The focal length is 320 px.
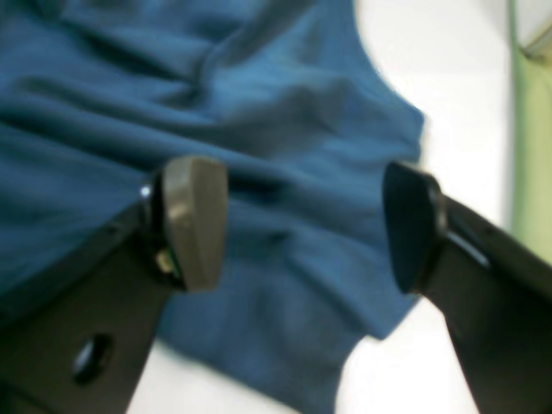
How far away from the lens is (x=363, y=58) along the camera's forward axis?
228 millimetres

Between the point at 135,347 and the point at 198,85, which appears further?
the point at 198,85

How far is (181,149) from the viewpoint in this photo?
185 millimetres

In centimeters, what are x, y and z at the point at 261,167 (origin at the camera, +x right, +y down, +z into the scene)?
(-0.8, -2.4, 18.8)

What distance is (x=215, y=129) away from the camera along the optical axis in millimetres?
191

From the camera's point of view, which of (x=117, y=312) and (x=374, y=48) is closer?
(x=117, y=312)

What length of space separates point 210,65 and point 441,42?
18.9 centimetres

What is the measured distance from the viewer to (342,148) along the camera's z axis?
0.20m

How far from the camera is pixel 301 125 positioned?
0.20 meters

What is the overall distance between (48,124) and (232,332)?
15.0cm

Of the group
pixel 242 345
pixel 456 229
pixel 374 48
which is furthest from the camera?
pixel 374 48

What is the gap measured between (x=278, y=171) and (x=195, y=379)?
0.387 feet

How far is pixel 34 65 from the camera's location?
192mm

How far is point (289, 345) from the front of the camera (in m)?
0.17

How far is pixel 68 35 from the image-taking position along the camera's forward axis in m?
0.20

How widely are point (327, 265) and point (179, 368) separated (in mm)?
92

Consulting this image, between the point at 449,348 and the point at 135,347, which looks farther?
the point at 449,348

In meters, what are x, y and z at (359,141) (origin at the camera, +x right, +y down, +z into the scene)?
(0.057, -0.044, 0.208)

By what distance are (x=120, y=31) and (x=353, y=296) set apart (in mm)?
214

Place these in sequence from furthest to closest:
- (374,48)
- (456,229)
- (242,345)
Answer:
(374,48), (242,345), (456,229)

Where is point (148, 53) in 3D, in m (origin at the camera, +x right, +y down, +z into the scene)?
(-0.078, -0.095, 0.202)

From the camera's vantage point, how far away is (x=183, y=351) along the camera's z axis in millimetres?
161

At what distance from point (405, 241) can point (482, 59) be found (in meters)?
0.25
